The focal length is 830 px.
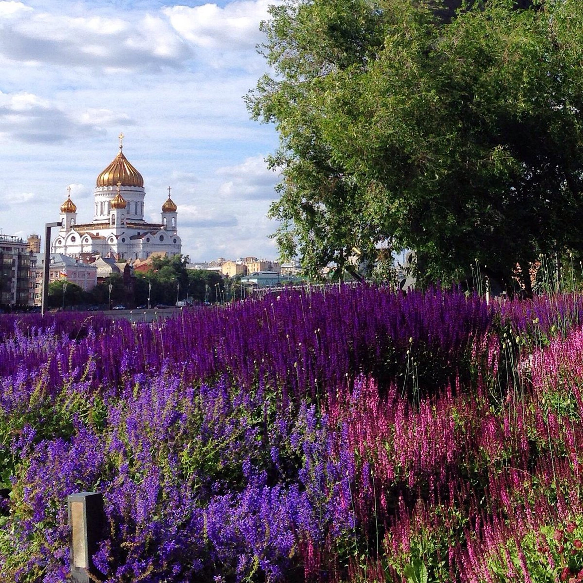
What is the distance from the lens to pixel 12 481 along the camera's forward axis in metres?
4.39

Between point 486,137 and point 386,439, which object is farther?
point 486,137

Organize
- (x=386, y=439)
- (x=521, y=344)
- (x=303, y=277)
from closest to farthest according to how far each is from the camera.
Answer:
(x=386, y=439) < (x=521, y=344) < (x=303, y=277)

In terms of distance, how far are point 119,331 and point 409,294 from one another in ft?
12.0

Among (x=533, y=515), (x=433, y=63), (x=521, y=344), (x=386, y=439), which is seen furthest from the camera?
(x=433, y=63)

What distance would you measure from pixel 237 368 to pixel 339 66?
16506mm

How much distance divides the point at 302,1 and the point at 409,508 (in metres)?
20.8

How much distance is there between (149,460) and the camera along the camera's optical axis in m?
4.47

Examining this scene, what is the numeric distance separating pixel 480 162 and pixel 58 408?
13.6 metres

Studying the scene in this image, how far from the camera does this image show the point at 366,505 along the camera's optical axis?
4.07 meters

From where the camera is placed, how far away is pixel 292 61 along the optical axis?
2264 centimetres

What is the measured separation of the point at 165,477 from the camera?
429cm

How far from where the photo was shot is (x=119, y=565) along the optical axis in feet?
12.3

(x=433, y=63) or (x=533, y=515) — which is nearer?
(x=533, y=515)

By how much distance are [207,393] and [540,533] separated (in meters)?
2.51

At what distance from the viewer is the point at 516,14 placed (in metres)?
21.4

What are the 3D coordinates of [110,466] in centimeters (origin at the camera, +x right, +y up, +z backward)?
(-101, -98, -466)

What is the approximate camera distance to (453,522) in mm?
3867

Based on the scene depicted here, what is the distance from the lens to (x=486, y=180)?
727 inches

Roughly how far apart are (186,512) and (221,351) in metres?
2.74

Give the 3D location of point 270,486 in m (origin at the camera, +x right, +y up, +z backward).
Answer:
(-0.12, -1.13, -4.83)

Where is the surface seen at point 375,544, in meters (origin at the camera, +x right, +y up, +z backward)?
(0.41, -1.23, -4.04)

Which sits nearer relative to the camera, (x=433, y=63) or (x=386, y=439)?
(x=386, y=439)
